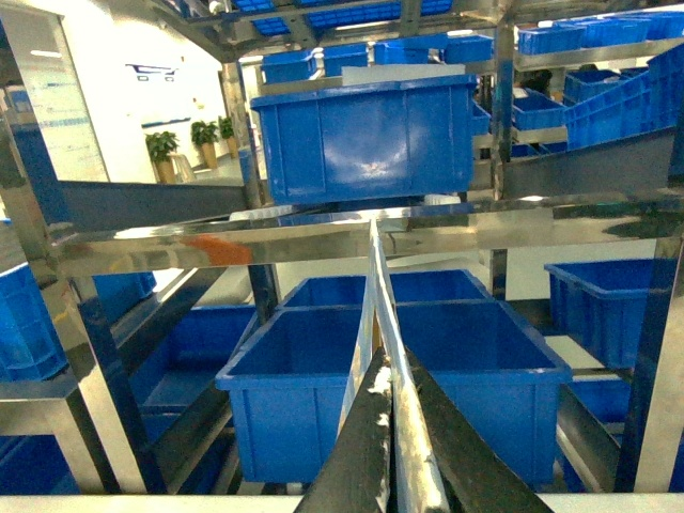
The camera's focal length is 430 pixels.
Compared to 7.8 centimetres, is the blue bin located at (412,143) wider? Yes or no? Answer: Yes
